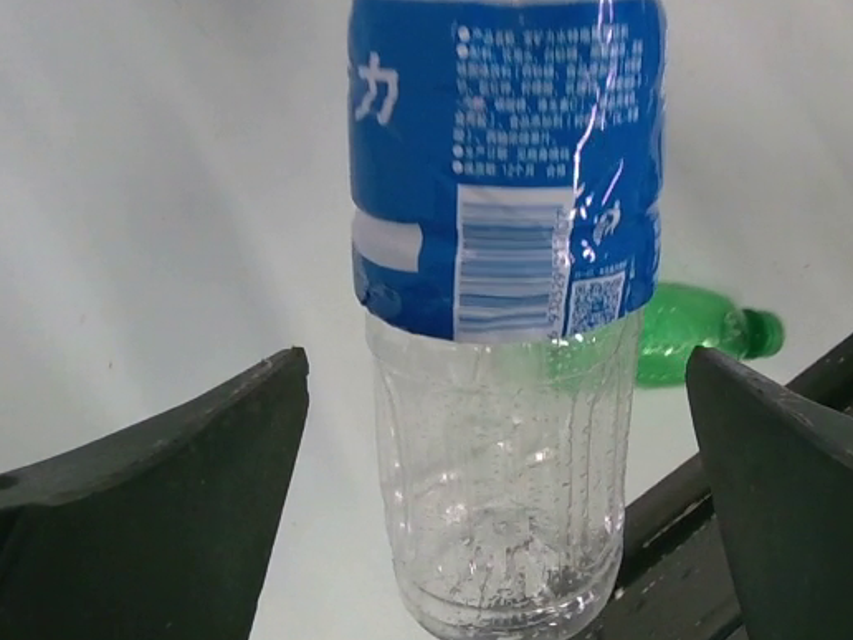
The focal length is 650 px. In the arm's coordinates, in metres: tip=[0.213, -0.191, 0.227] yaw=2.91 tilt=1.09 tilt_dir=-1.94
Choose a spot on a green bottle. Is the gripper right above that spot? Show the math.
Green bottle: pixel (685, 318)
Going straight down, the gripper lands at: (496, 362)
Offset right in the image ≈ 0.143 m
Offset up in the image ≈ 0.037 m
Image right, in the arm's axes = (cos(yaw), sin(yaw)) = (cos(2.91), sin(2.91)) = (-0.973, 0.230)
Image up, in the arm's axes = (-sin(yaw), cos(yaw)) = (-0.230, -0.973)
Move = offset right * image right + offset up * image up = 0.143 * (-0.973, 0.230) + 0.037 * (-0.230, -0.973) = (-0.148, -0.003) m
Target = tip + move = (0.213, -0.191) + (-0.148, -0.003) = (0.065, -0.194) m
Distance to move = sqrt((-0.148)^2 + (-0.003)^2) = 0.148 m
Lined up (within 0.02 m)? 0.148 >= 0.02, so no
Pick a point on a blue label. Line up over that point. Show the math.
Blue label: pixel (508, 123)
Going straight down, the gripper lands at: (496, 362)
Offset right in the image ≈ -0.009 m
Offset up in the image ≈ 0.037 m
Image right, in the arm's axes = (cos(yaw), sin(yaw)) = (cos(2.91), sin(2.91)) = (-0.973, 0.230)
Image up, in the arm's axes = (-sin(yaw), cos(yaw)) = (-0.230, -0.973)
Move = offset right * image right + offset up * image up = -0.009 * (-0.973, 0.230) + 0.037 * (-0.230, -0.973) = (0.000, -0.038) m
Target = tip + move = (0.213, -0.191) + (0.000, -0.038) = (0.213, -0.229) m
Distance to move = sqrt(0.000^2 + (-0.038)^2) = 0.038 m
Already lined up (within 0.02 m)? 0.038 >= 0.02, so no
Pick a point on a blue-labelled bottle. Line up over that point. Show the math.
Blue-labelled bottle: pixel (508, 20)
Going straight down, the gripper lands at: (496, 362)
Offset right in the image ≈ -0.010 m
Offset up in the image ≈ 0.052 m
Image right, in the arm's axes = (cos(yaw), sin(yaw)) = (cos(2.91), sin(2.91)) = (-0.973, 0.230)
Image up, in the arm's axes = (-sin(yaw), cos(yaw)) = (-0.230, -0.973)
Move = offset right * image right + offset up * image up = -0.010 * (-0.973, 0.230) + 0.052 * (-0.230, -0.973) = (-0.002, -0.053) m
Target = tip + move = (0.213, -0.191) + (-0.002, -0.053) = (0.211, -0.244) m
Distance to move = sqrt((-0.002)^2 + (-0.053)^2) = 0.053 m
Already lined up (within 0.02 m)? 0.053 >= 0.02, so no
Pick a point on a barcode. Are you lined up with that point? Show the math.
Barcode: pixel (511, 260)
Going straight down, the gripper lands at: (496, 362)
Offset right in the image ≈ -0.005 m (as if seen from straight overhead; perspective puts the point's pixel right of the landing spot)
Offset up in the image ≈ 0.016 m
Image right, in the arm's axes = (cos(yaw), sin(yaw)) = (cos(2.91), sin(2.91)) = (-0.973, 0.230)
Image up, in the arm's axes = (-sin(yaw), cos(yaw)) = (-0.230, -0.973)
Move = offset right * image right + offset up * image up = -0.005 * (-0.973, 0.230) + 0.016 * (-0.230, -0.973) = (0.001, -0.017) m
Target = tip + move = (0.213, -0.191) + (0.001, -0.017) = (0.214, -0.208) m
Distance to move = sqrt(0.001^2 + (-0.017)^2) = 0.017 m
Lined up (within 0.02 m)? 0.017 < 0.02, so yes
